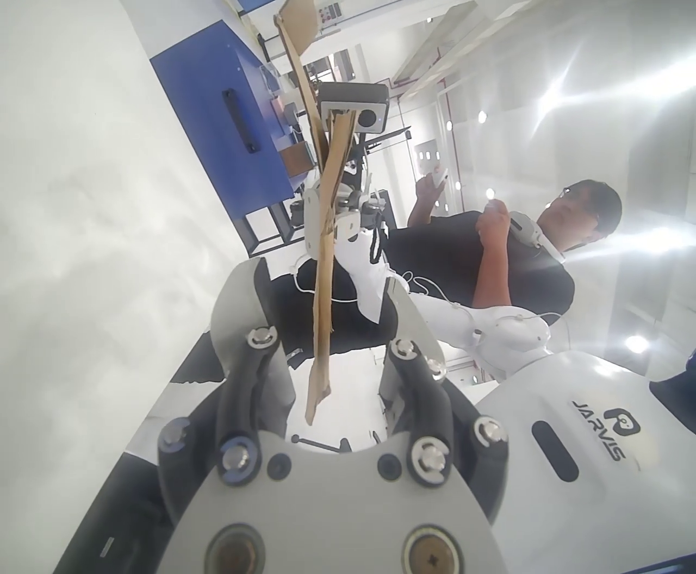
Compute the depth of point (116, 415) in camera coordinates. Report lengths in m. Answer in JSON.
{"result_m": 0.252}

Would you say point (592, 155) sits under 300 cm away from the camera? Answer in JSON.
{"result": false}

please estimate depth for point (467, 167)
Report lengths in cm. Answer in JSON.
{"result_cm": 614.6}

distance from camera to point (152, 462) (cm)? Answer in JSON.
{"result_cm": 58.8}

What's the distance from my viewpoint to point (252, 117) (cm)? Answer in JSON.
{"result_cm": 61.4}

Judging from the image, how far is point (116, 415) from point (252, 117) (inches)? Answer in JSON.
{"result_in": 25.6}

